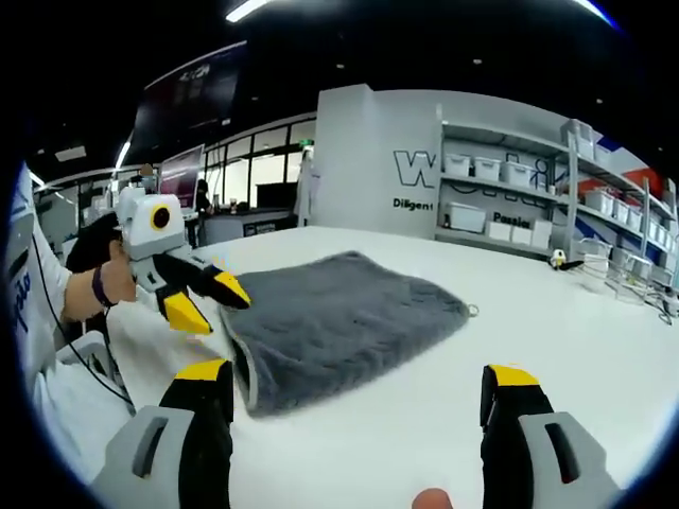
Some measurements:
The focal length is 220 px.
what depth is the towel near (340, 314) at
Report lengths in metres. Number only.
0.33
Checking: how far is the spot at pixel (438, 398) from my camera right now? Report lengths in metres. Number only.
0.18
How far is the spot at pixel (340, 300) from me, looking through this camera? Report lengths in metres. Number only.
0.37
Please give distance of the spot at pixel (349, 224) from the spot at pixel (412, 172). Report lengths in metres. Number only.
1.06
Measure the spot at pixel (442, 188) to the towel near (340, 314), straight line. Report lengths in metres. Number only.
2.59
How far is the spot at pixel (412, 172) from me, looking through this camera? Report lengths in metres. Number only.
2.55
